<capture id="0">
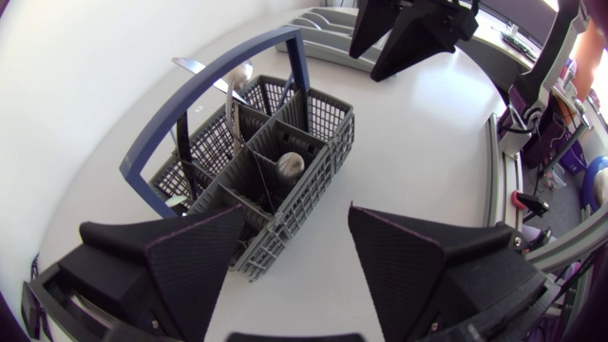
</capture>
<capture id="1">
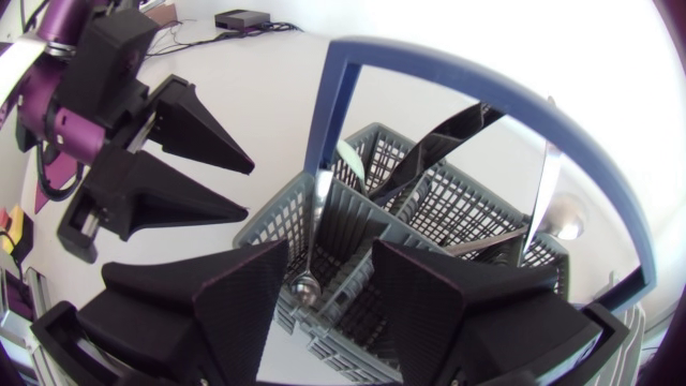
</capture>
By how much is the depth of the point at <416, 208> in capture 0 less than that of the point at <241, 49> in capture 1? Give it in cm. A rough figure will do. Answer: 30 centimetres
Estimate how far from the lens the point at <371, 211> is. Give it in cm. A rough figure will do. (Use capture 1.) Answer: 15 centimetres
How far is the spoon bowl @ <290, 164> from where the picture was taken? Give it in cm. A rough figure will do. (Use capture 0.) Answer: 21 centimetres
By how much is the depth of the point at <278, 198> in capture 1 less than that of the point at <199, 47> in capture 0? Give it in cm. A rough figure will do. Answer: 50 centimetres
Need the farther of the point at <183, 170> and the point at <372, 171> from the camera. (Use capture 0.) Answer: the point at <372, 171>
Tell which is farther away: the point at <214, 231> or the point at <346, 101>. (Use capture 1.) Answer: the point at <214, 231>
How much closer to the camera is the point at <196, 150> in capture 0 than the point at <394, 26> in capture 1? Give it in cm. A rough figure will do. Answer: 27 centimetres
